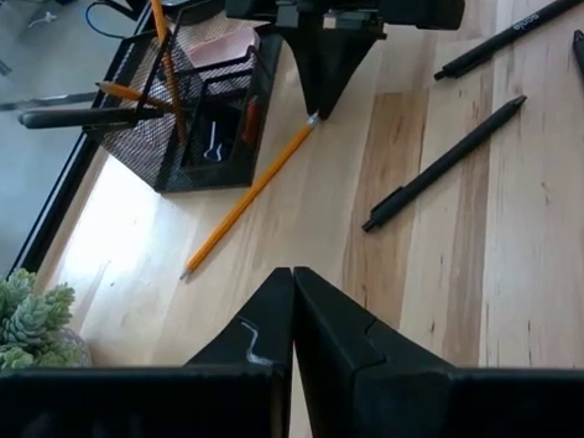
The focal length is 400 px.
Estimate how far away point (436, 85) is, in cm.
31.6
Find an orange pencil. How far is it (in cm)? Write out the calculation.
Location: (261, 183)
Endpoints: (181, 278), (317, 116)
Size in pixels = sqrt((317 - 181)**2 + (278 - 116)**2) = 212 px
Physical size ~ 18.0 cm
Depth = focal length * physical size / size in pixels = 400 * 18.0 / 212 = 34.0 cm
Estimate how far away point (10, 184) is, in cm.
225.3
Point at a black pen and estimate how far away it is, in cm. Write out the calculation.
Location: (403, 196)
Endpoints: (363, 229), (525, 97)
Size in pixels = sqrt((525 - 363)**2 + (229 - 97)**2) = 209 px
Physical size ~ 14.3 cm
Depth = focal length * physical size / size in pixels = 400 * 14.3 / 209 = 27.4 cm
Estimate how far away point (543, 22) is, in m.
0.301
